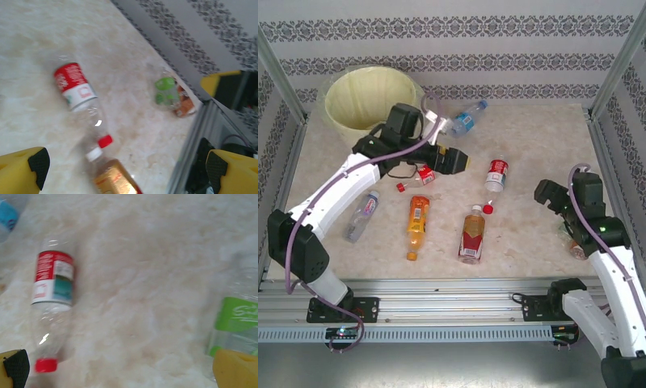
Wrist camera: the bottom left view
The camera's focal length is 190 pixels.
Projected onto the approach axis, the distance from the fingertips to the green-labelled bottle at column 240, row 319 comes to 0.10 m.
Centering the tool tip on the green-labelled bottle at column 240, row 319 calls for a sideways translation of 0.13 m to the right.
